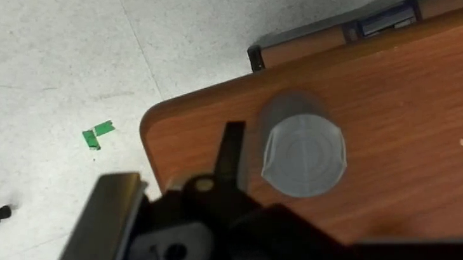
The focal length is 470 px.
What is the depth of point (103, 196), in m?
0.11
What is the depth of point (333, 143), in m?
0.23
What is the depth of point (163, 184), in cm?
28.4
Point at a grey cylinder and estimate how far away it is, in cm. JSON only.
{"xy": [301, 137], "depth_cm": 22.8}
